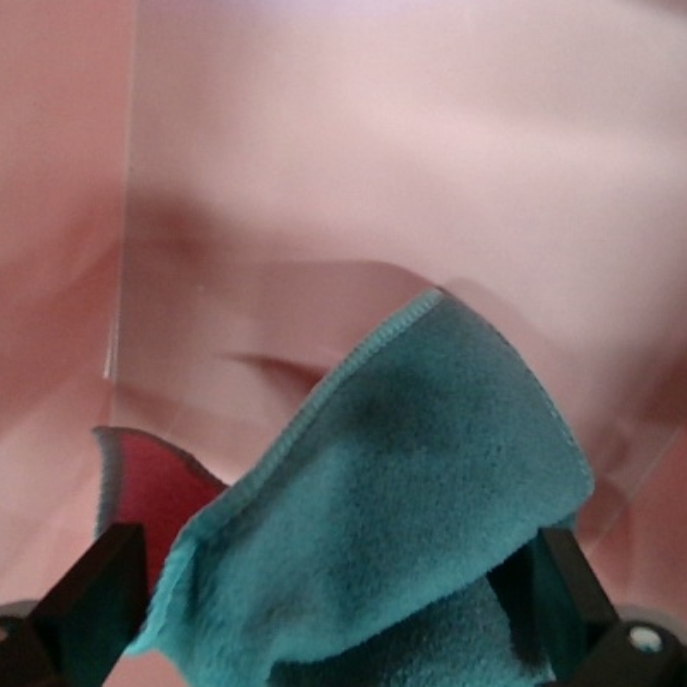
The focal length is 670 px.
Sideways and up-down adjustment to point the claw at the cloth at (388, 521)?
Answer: Right 0.4 inches, then up 0.3 inches.
